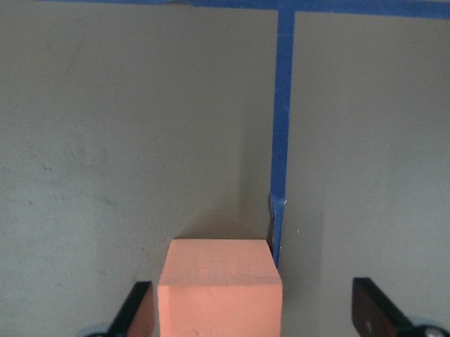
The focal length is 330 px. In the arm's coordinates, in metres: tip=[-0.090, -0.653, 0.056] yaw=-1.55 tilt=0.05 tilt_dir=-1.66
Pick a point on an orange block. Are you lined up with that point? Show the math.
Orange block: at (219, 290)
Spot straight below the gripper: (250, 287)
Offset right in the picture: about -0.015 m
Offset up in the picture: about 0.002 m
Picture right, in the arm's axes = (cos(yaw), sin(yaw)) = (cos(-1.55), sin(-1.55)) = (0.021, -1.000)
Picture up, in the arm's axes = (-sin(yaw), cos(yaw)) = (1.000, 0.021)
Move = offset right * picture right + offset up * picture up = -0.015 * (0.021, -1.000) + 0.002 * (1.000, 0.021) = (0.002, 0.015) m
Target = tip + move = (-0.090, -0.653) + (0.002, 0.015) = (-0.088, -0.638) m
Distance to move = sqrt(0.002^2 + 0.015^2) = 0.015 m
Lined up (within 0.02 m)? 0.015 < 0.02, so yes
